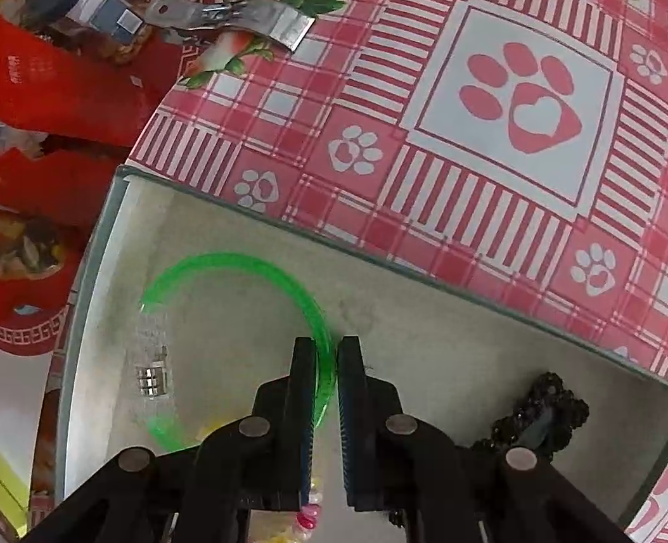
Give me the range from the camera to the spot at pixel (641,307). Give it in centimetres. 11.3cm
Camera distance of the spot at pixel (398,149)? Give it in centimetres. 13.2cm
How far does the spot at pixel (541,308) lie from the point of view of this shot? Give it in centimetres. 12.2cm
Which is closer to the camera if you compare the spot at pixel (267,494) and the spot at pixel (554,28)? the spot at pixel (267,494)
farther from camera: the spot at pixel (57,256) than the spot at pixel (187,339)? yes
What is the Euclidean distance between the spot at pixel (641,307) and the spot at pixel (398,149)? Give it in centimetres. 11.1cm
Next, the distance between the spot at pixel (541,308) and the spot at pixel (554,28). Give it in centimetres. 11.1cm
